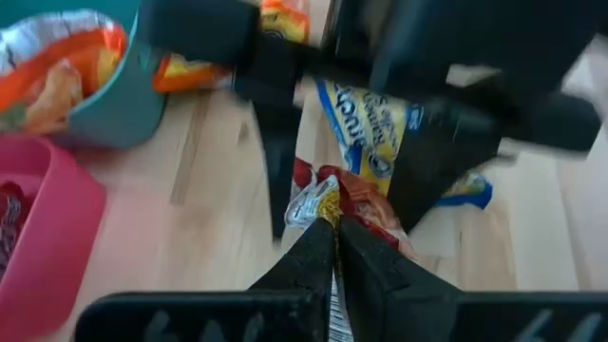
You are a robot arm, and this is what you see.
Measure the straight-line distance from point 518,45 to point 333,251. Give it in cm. 6.9 centimetres
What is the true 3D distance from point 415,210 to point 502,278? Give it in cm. 12.5 centimetres
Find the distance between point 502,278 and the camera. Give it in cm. 21.8 centimetres
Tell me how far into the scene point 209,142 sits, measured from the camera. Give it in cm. 25.5 centimetres
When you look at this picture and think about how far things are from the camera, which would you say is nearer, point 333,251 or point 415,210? Point 333,251
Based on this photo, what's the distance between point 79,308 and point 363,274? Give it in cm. 23.1 centimetres
